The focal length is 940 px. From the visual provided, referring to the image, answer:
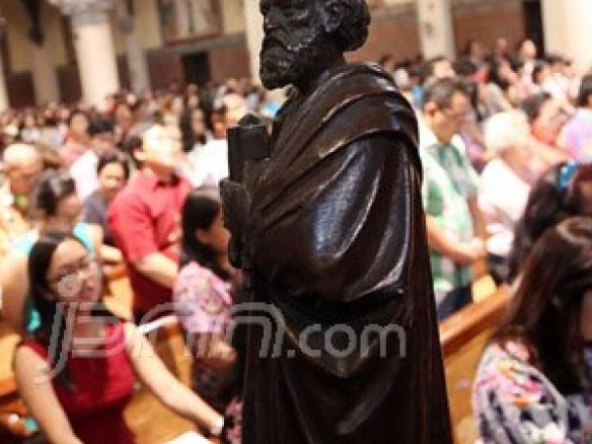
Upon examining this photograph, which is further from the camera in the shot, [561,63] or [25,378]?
[561,63]

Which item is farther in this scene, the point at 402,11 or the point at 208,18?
the point at 208,18

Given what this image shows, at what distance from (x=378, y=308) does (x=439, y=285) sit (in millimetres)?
3080

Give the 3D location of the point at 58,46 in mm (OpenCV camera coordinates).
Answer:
(-7342, -5437, 28458)

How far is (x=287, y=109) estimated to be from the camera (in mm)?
1435

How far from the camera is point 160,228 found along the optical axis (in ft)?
14.9

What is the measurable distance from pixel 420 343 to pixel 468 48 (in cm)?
1530

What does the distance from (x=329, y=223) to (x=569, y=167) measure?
2.44 meters

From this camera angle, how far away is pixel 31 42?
28621 mm

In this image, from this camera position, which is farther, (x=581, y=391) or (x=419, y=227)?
(x=581, y=391)

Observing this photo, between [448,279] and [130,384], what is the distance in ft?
6.26

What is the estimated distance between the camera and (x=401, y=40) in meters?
19.7

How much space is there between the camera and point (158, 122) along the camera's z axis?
6.99m

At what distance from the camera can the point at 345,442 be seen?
135 cm

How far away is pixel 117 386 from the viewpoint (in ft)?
9.28

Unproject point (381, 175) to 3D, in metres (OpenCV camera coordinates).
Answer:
(0.12, -0.07, 1.34)

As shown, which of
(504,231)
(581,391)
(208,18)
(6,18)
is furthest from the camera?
(6,18)

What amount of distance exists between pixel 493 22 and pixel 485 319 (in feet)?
51.2

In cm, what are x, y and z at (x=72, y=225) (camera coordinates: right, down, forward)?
(-105, 2, 434)

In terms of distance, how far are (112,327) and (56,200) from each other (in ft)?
4.95

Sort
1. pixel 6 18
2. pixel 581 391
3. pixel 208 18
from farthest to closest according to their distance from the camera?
pixel 6 18 > pixel 208 18 > pixel 581 391

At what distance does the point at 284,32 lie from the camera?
54.9 inches

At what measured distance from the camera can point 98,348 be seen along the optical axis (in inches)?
109
